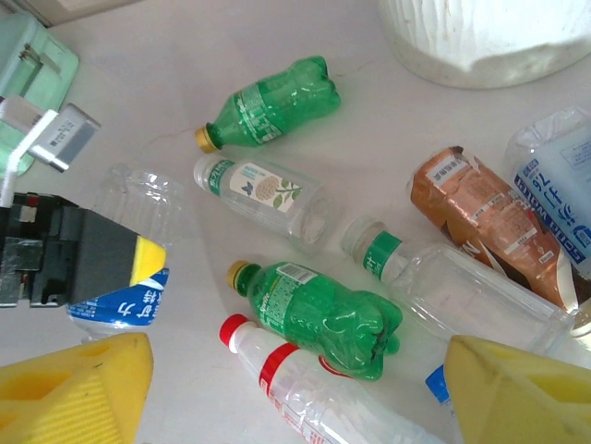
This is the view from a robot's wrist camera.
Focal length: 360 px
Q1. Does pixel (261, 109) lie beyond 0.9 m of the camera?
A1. no

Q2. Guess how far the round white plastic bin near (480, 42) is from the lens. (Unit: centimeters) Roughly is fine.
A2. Somewhere near 28 cm.

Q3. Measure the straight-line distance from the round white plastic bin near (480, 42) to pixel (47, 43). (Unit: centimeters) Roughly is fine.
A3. Best guess: 64 cm.

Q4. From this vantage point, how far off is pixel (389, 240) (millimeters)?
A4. The depth is 282 mm.

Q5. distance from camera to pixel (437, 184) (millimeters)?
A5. It's about 263 mm away.

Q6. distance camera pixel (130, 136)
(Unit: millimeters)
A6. Looks like 512 mm.

